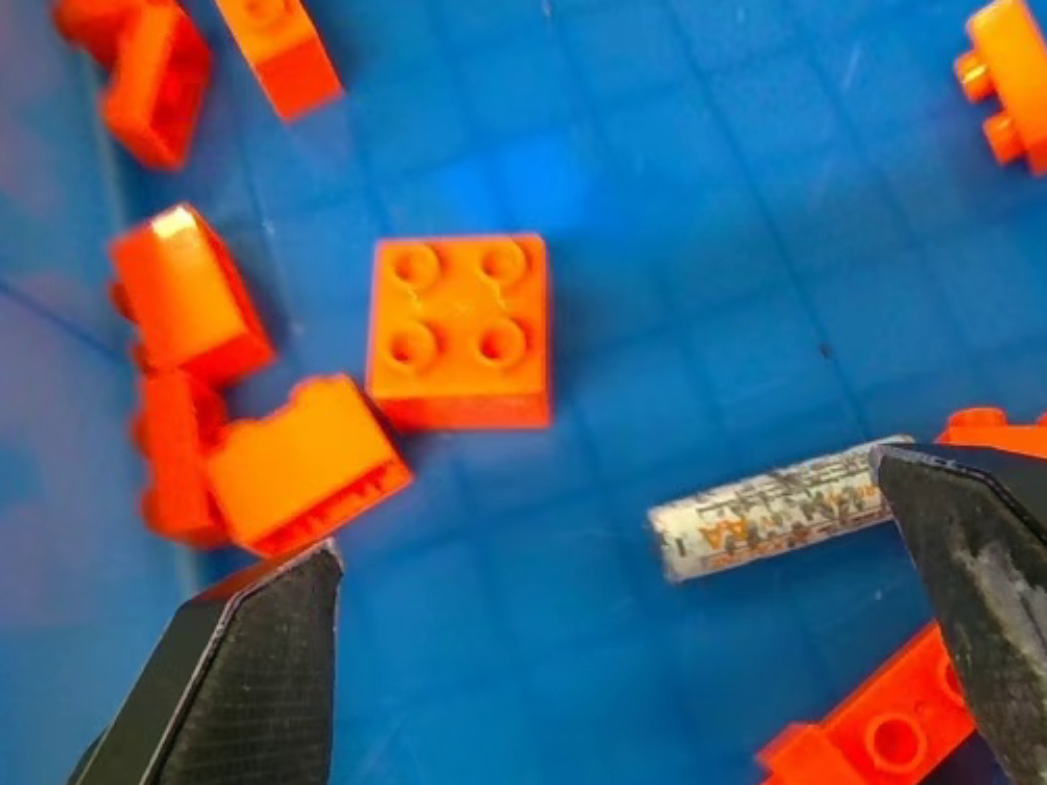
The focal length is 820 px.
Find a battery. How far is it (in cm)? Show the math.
Pixel: (781, 507)
Edge pixels: (777, 468), (801, 548)
Apparent span = √((801 − 777)² + (548 − 468)²) = 84 px
True span ≈ 1.4 cm
Distance = focal length × true span / apparent span = 820 × 1.4 / 84 = 13.7 cm
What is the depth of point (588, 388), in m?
0.16
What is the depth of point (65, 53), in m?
0.17
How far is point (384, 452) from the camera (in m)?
0.14
